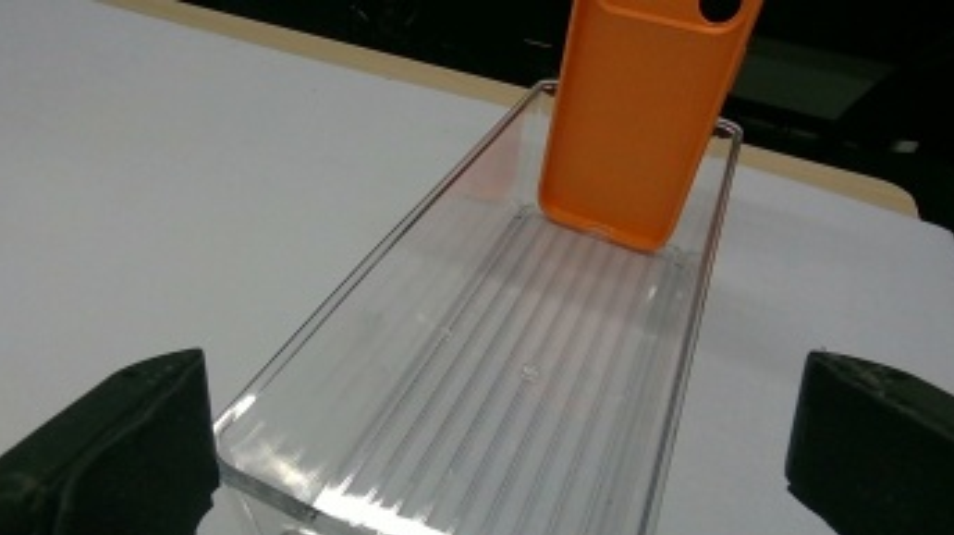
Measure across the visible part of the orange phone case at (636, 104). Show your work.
True size ≈ 7.4 cm
Edge pixels: (561, 80), (711, 129)
Size in the image = √((711 - 561)² + (129 - 80)²) = 158 px
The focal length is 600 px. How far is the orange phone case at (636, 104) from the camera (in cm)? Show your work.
Distance from the camera = focal length × true size / size in the image = 600 × 7.4 / 158 = 28.1 cm
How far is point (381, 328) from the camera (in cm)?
20.8
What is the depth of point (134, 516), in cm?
6.7
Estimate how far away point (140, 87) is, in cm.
43.4
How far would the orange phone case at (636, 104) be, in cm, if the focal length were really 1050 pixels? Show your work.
Distance from the camera = focal length × true size / size in the image = 1050 × 7.4 / 158 = 49.2 cm
